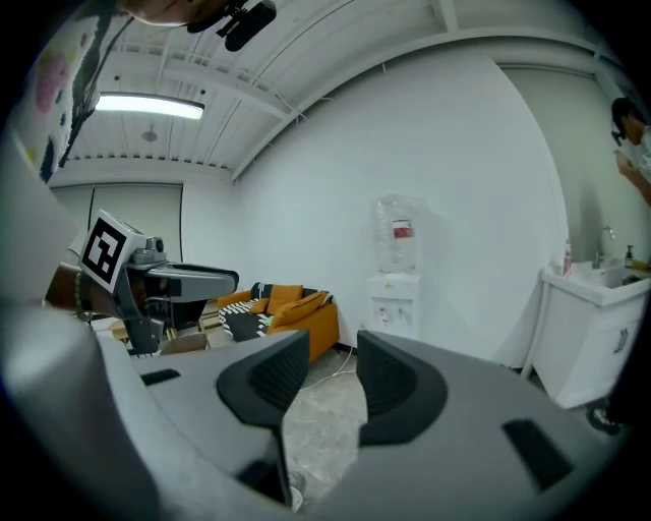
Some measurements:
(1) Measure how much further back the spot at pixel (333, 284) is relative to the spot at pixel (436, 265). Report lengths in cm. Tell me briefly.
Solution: Depth difference is 55 centimetres.
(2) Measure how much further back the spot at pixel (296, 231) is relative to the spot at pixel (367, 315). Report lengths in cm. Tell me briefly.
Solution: Depth difference is 49 centimetres.
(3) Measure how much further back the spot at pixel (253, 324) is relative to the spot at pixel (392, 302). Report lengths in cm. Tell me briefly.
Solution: Depth difference is 54 centimetres.
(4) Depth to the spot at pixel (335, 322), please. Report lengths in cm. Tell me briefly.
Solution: Around 141 centimetres.
